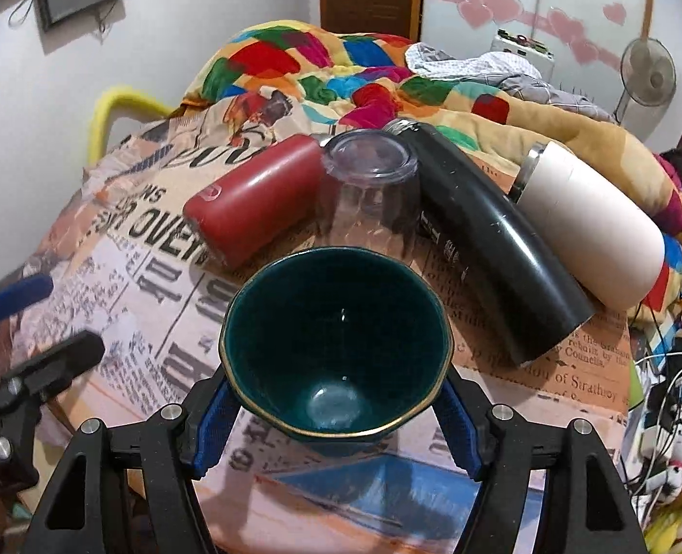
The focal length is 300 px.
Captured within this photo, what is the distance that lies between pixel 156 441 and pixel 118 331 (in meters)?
0.18

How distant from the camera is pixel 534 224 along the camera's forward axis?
0.18m

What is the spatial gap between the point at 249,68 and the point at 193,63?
1.08m

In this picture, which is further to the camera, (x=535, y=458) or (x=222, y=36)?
(x=222, y=36)

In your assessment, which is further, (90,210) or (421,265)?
(90,210)

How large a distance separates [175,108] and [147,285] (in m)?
1.47

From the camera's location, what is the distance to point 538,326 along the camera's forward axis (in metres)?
0.13

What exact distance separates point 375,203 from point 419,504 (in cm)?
16.8

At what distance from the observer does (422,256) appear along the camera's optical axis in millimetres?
216

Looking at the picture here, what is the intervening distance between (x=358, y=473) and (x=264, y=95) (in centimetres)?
53.9

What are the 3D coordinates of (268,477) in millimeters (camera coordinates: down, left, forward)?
(113, 40, 137)

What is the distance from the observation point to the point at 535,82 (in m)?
0.50

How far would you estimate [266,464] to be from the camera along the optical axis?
0.14 metres

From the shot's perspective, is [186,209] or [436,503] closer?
[436,503]

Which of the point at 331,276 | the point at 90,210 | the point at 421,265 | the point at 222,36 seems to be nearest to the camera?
the point at 331,276

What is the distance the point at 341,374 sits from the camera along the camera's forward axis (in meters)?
0.14

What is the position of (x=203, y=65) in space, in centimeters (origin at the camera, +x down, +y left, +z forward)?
(-117.4, 75.1, 121.4)

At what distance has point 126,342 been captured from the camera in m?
0.18

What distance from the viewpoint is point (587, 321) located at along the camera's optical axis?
0.580 feet

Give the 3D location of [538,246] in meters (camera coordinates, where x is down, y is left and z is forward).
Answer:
(-0.017, -0.112, 0.142)

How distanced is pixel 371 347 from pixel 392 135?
124mm

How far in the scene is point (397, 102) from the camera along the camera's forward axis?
1.759 ft

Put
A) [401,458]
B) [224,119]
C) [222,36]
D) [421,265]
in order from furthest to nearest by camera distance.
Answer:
[222,36] → [224,119] → [421,265] → [401,458]
